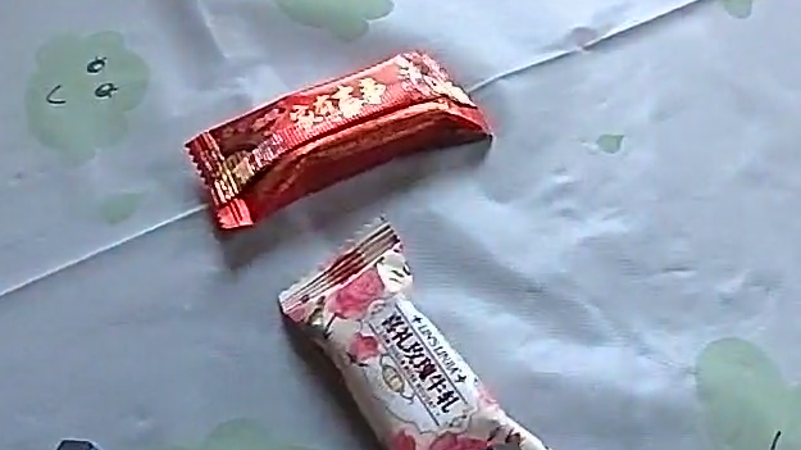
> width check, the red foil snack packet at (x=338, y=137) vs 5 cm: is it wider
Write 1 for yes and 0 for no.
0
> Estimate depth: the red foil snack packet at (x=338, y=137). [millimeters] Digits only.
207
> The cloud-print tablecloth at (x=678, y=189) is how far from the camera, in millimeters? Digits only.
193
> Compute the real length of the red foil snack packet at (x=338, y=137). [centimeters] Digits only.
7.7
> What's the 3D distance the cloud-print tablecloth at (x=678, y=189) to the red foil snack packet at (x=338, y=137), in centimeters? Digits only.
9.4
